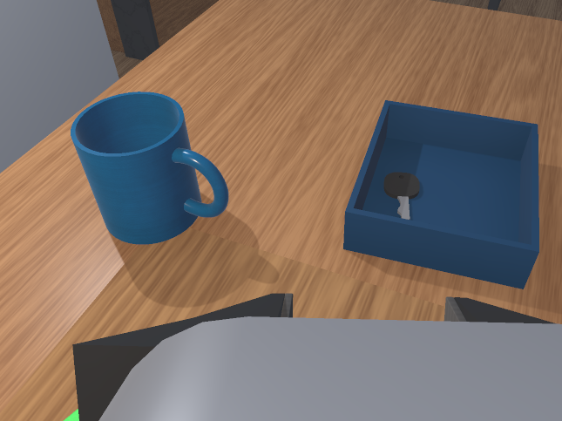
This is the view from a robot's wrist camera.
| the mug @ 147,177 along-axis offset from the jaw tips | 22 centimeters |
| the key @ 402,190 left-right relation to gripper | right |
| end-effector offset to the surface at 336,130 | left: 0 centimeters, up: 0 centimeters, forward: 37 centimeters |
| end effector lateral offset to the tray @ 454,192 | right: 9 centimeters |
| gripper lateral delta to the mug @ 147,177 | left: 13 centimeters |
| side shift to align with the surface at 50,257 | left: 20 centimeters |
